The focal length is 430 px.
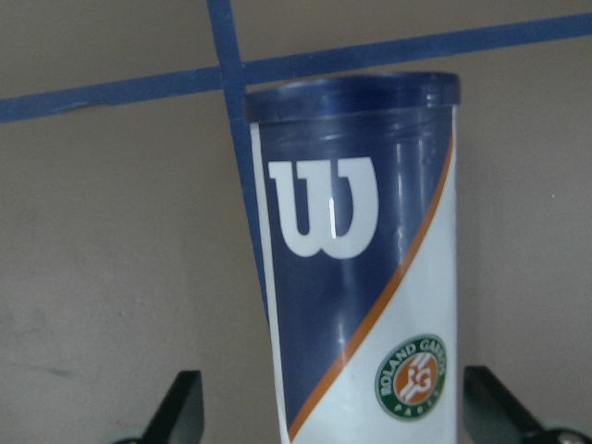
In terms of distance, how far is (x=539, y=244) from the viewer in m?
0.216

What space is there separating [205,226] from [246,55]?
0.078 metres

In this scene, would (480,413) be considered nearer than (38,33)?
Yes

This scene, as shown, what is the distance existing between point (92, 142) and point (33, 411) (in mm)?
137

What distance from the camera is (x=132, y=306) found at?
205 mm

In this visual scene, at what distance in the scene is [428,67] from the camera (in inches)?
7.65

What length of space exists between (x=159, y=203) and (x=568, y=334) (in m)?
0.220

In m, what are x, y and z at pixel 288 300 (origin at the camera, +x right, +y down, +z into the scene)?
(-0.003, 0.026, 0.146)

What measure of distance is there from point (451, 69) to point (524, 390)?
0.566 feet

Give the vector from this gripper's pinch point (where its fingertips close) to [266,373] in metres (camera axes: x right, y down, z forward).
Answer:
(-0.028, 0.018, 0.057)

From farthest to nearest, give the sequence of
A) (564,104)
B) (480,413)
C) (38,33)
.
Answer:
(564,104) > (38,33) > (480,413)

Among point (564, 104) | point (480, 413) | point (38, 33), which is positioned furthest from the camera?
point (564, 104)

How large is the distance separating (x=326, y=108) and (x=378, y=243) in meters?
0.043

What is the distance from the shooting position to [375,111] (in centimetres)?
12.4

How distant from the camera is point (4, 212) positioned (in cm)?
19.2

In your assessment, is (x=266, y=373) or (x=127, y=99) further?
(x=266, y=373)

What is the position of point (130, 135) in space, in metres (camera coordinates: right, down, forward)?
(-0.074, -0.039, 0.190)

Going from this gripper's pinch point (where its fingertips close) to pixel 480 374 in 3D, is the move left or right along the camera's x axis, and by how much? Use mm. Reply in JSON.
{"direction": "right", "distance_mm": 46}

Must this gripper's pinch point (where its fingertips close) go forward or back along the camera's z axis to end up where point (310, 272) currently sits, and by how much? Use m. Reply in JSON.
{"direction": "back", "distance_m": 0.022}

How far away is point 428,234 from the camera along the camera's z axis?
5.34 inches

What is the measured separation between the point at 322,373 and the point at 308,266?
3.8 cm

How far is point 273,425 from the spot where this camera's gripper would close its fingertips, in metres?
0.084

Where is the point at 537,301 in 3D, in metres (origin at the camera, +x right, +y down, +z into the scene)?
(0.125, 0.040, 0.222)

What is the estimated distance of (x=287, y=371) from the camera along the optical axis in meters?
0.156

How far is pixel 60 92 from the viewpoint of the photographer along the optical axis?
7.27 inches

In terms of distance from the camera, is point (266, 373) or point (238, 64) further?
point (266, 373)

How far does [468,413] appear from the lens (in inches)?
5.58
